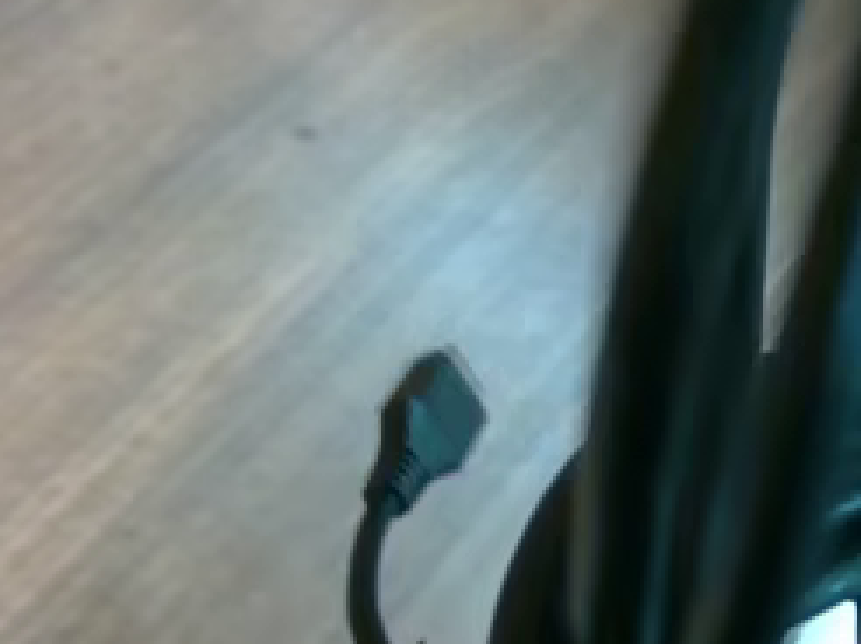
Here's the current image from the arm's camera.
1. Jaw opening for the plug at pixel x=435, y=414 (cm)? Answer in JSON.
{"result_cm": 2.9}
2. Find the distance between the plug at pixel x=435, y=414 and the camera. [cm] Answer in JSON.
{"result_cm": 35.3}
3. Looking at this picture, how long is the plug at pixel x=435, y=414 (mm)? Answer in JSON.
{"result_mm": 52}
